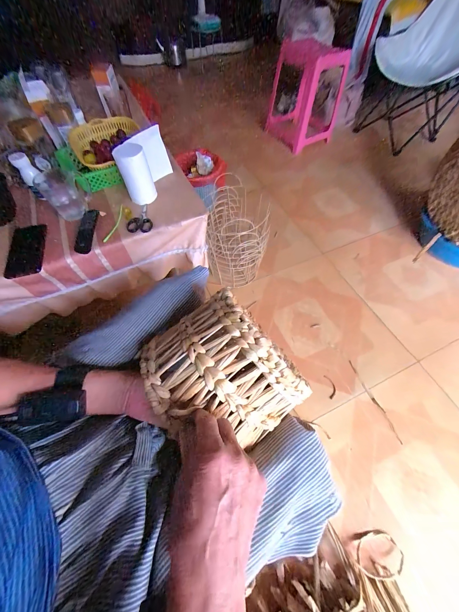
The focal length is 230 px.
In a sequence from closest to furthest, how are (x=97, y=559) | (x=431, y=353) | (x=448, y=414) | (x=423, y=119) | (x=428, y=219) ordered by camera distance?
(x=97, y=559) < (x=448, y=414) < (x=431, y=353) < (x=428, y=219) < (x=423, y=119)

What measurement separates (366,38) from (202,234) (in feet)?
6.473

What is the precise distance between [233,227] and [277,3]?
6.591 feet

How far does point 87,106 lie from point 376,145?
169.0cm

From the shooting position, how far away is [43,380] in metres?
0.312

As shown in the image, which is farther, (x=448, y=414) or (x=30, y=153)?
(x=448, y=414)

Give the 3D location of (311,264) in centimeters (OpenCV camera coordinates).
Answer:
(36.8, -18.7, 102.2)

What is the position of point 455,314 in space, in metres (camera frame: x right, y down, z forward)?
(0.927, 0.037, 0.932)

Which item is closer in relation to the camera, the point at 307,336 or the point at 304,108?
the point at 307,336

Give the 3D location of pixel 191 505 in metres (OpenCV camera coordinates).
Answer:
(-0.033, 0.172, 0.195)

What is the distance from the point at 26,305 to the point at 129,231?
33.1 centimetres

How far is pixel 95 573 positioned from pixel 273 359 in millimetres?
302

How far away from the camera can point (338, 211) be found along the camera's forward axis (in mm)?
1216

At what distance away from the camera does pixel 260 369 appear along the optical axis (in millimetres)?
297

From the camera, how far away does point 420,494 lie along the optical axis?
0.638 meters

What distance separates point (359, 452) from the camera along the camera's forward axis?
70.9 cm

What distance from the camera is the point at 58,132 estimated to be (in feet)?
2.205

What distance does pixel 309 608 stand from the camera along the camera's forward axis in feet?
1.684

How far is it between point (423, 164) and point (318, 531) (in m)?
2.115

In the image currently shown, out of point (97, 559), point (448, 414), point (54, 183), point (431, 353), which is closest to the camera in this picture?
point (97, 559)

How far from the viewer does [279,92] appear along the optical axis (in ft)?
5.128

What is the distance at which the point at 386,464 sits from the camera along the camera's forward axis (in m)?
0.684

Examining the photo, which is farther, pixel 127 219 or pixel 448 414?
pixel 448 414
